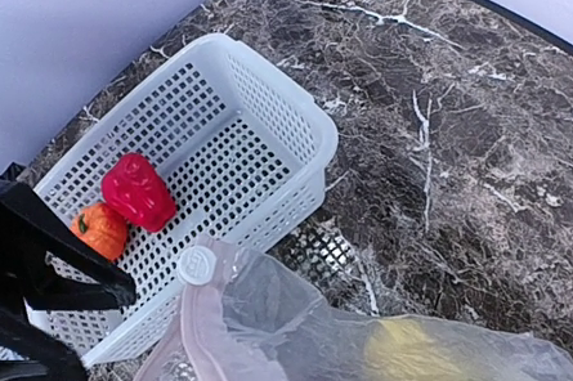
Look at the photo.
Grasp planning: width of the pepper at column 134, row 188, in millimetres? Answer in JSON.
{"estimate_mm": 58}

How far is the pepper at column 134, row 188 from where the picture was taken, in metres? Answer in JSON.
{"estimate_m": 0.478}

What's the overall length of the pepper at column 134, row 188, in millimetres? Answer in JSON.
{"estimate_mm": 91}

